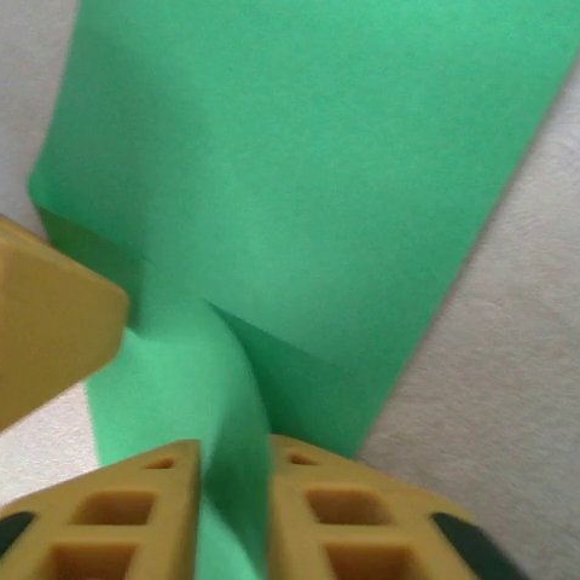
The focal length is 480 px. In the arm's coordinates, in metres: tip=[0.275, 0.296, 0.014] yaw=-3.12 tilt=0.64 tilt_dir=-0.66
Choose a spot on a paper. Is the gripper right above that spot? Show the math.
Paper: pixel (303, 160)
Spot straight below the gripper: (233, 458)
Error right in the picture ≈ 0.013 m
Error up in the picture ≈ 0.057 m
Picture right, in the arm's axes = (cos(yaw), sin(yaw)) = (cos(-3.12), sin(-3.12)) = (-1.000, -0.022)
Picture up, in the arm's axes = (-sin(yaw), cos(yaw)) = (0.022, -1.000)
Move = error right · picture right + error up · picture up = 0.013 · (-1.000, -0.022) + 0.057 · (0.022, -1.000) = (-0.012, -0.057) m
Goal = tip + move = (0.275, 0.296) + (-0.012, -0.057) = (0.263, 0.239) m
Distance to move = √((-0.012)² + (-0.057)²) = 0.058 m
Lined up (within 0.02 m)? 0.058 ≥ 0.02, so no
